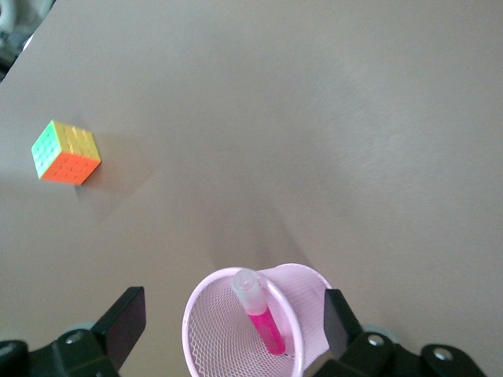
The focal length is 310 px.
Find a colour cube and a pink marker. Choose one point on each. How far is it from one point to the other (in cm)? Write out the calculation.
Colour cube: at (66, 152), depth ≈ 40.1 cm
Pink marker: at (265, 322), depth ≈ 21.1 cm
Difference in the image plane ≈ 29.3 cm
Depth difference = 40.1 - 21.1 = 19.0 cm
Straight-line distance = √(difference in the image plane² + depth difference²) = √(29.3² + 19.0²) = 34.9 cm
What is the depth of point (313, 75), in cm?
29.2
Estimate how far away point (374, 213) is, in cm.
24.9
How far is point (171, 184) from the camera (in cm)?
36.7
